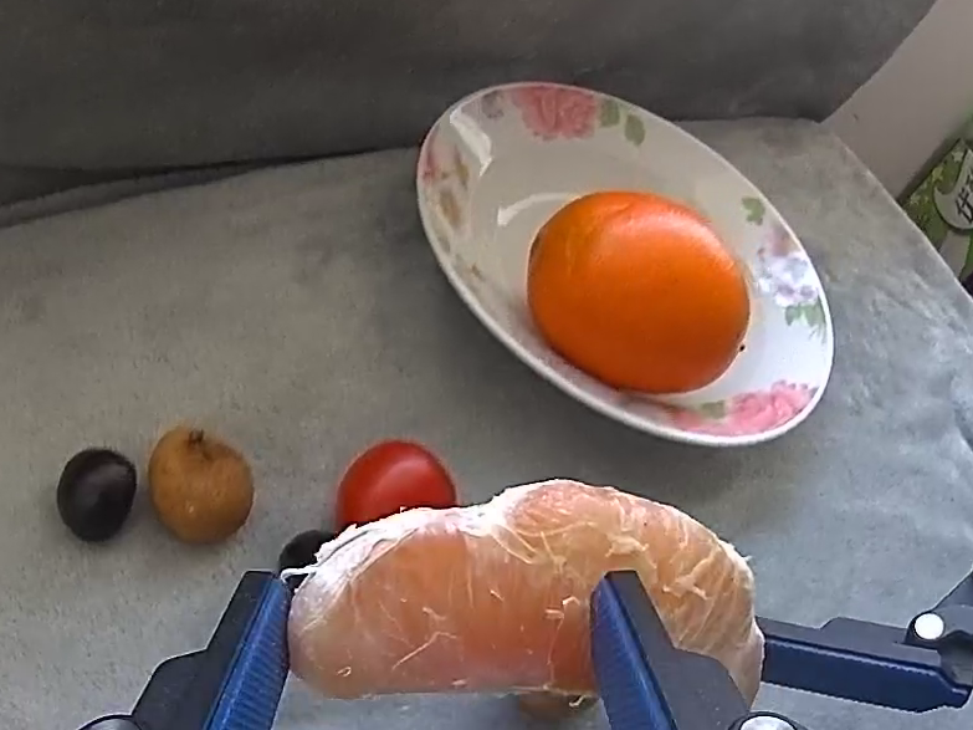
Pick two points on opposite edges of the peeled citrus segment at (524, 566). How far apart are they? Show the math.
Physical size ≈ 3.6 cm
Opposite edges: (524, 695), (525, 485)
Size in the image = √((525 - 524)² + (695 - 485)²) = 210 px
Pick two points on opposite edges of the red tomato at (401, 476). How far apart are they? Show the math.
Physical size ≈ 3.0 cm
Opposite edges: (335, 492), (446, 467)
Size in the image = √((446 - 335)² + (492 - 467)²) = 114 px
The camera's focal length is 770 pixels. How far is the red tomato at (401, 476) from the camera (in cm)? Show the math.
Depth = focal length · physical size / size in the image = 770 · 3.0 / 114 = 20.3 cm
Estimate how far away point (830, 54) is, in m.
0.401
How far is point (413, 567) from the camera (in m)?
0.116
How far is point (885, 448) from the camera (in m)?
0.305
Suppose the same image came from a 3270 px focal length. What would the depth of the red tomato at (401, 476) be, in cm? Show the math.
Depth = focal length · physical size / size in the image = 3270 · 3.0 / 114 = 86.1 cm
